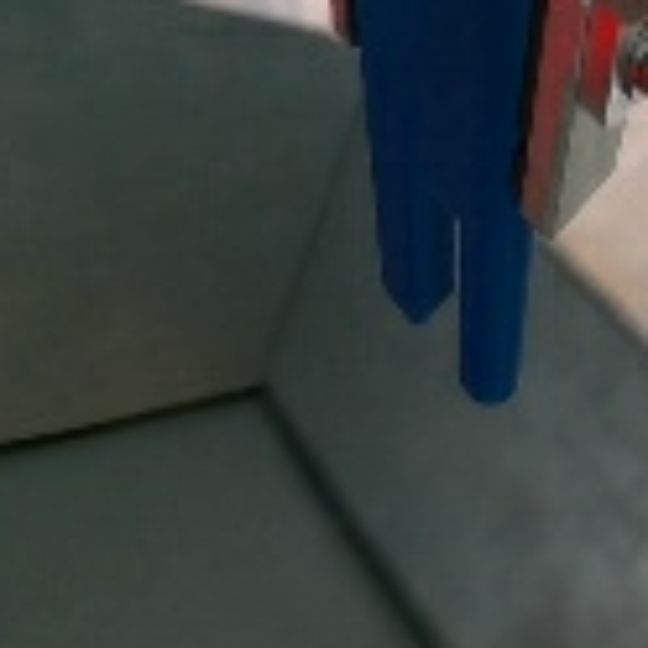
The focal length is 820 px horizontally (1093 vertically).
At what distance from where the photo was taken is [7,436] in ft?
1.56

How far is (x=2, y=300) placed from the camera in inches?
18.78

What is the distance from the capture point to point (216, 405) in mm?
579

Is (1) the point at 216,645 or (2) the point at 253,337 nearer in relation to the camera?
(1) the point at 216,645

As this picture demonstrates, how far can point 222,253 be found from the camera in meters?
0.58

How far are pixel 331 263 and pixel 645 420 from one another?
0.24 meters

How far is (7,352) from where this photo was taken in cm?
47.8

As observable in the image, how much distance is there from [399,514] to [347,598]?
5.3cm

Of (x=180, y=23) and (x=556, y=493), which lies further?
(x=180, y=23)

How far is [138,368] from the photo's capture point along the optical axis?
0.53 meters

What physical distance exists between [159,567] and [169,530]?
23 mm

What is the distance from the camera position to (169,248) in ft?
1.80

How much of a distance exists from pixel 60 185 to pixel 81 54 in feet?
0.21

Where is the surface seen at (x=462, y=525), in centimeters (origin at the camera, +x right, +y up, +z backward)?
(8.8, -9.5, -51.6)

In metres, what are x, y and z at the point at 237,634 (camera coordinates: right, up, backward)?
(-0.045, -0.125, -0.458)

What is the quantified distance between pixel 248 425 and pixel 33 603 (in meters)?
0.18

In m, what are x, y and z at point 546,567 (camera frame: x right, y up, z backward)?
(0.135, -0.110, -0.491)

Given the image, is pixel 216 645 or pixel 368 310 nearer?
pixel 216 645

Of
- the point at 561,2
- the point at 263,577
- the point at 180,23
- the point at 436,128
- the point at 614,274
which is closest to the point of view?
the point at 561,2

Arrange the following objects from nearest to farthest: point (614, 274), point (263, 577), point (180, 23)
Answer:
point (263, 577) < point (180, 23) < point (614, 274)

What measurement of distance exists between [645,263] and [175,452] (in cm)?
36.4

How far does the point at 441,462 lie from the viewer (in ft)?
1.76

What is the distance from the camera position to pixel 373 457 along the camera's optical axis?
0.55 meters
